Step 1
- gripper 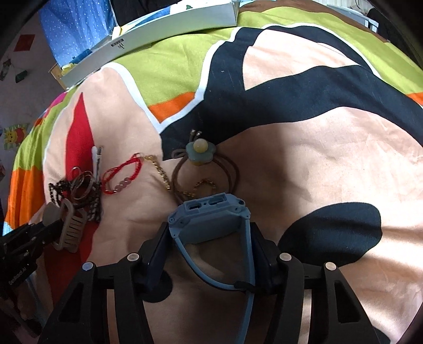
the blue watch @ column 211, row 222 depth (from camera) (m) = 0.103
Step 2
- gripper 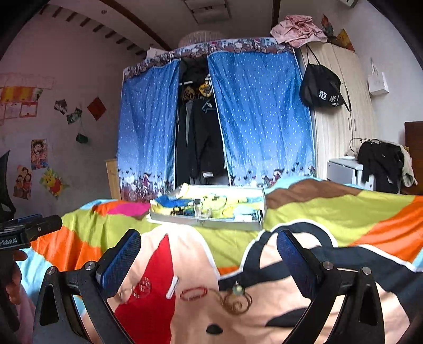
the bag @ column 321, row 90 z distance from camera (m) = 0.734
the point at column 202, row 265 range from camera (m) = 0.352
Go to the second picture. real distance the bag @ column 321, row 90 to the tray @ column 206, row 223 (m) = 1.072
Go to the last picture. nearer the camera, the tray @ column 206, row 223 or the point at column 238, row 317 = point at column 238, row 317
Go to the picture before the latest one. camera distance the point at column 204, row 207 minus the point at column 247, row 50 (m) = -0.021
